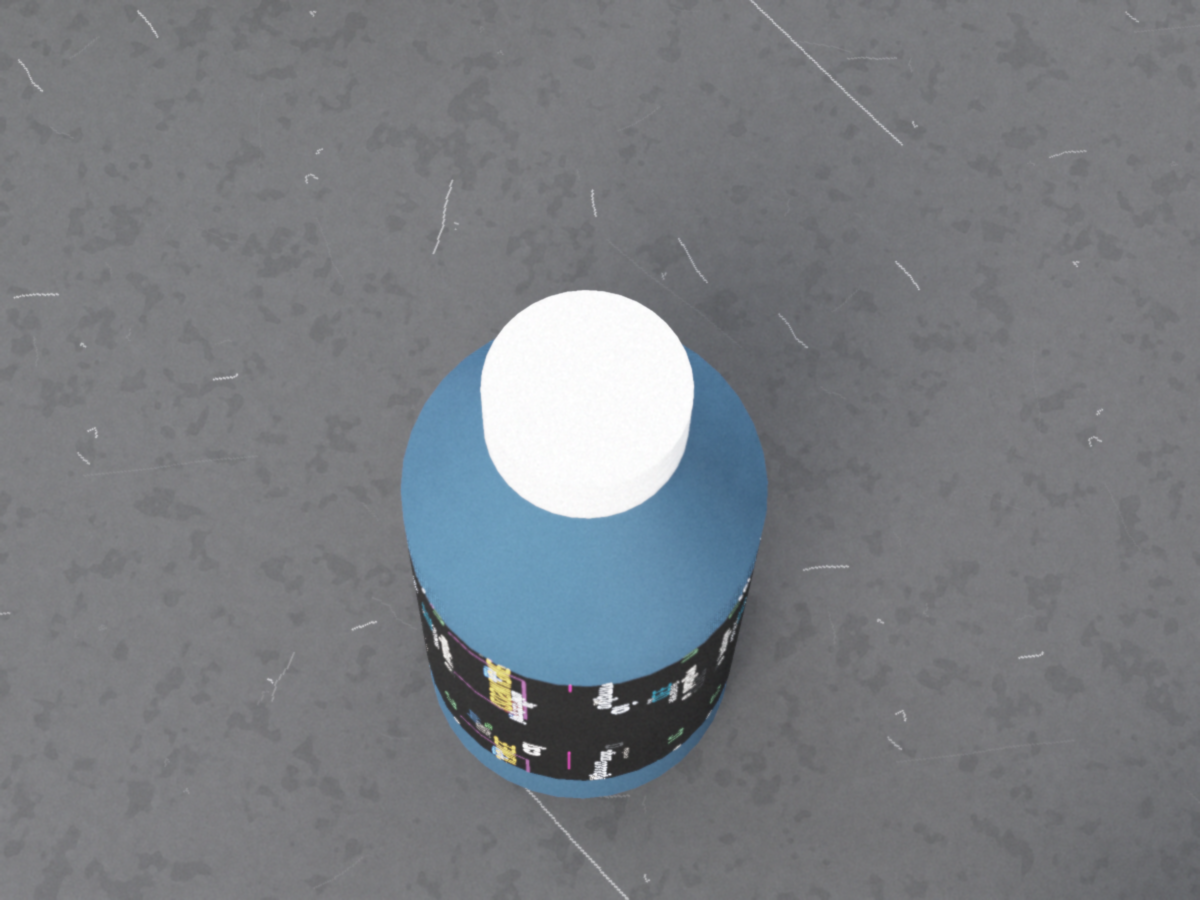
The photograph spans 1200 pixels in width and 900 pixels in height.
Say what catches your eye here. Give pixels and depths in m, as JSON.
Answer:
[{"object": "bottle", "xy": [582, 544], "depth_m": 0.373}]

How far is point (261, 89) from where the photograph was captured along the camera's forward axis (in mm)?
528

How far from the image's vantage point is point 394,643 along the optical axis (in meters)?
0.487

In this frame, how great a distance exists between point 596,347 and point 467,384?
0.036 m

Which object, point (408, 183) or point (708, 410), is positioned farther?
point (408, 183)

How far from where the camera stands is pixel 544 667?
1.291 ft

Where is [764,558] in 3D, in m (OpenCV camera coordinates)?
(0.032, 0.021, 0.494)

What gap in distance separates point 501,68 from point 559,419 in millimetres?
189

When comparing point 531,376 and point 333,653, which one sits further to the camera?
point 333,653

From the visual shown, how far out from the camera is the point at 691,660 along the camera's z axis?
409mm

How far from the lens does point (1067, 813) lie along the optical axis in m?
0.477

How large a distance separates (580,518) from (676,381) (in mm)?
26

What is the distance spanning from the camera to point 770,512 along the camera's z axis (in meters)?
0.497

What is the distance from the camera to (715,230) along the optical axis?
518 millimetres

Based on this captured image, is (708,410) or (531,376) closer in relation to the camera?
(531,376)

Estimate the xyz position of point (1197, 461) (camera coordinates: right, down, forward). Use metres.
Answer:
(0.118, 0.002, 0.502)

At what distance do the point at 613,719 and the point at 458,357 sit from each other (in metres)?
0.111

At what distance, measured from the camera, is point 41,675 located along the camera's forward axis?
19.04 inches
